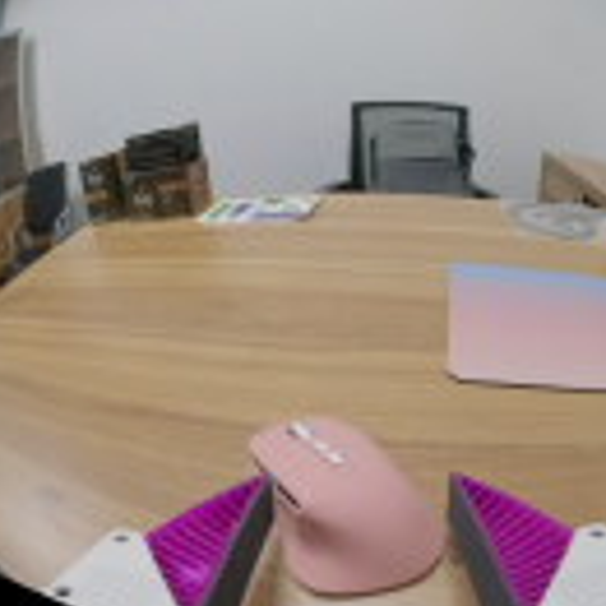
Guess how far the pale pink mat at [571, 326] is from the lens. (Unit: centimeters) Round it. Return JSON.

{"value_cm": 32}

dist the office chair at [404, 145] to the spot at pixel [312, 62] (centimeters)? Round it. Return JSON.

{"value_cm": 73}

Which is farther out, the bench at [159, 363] or the office chair at [404, 145]? Return JSON.

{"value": "office chair"}

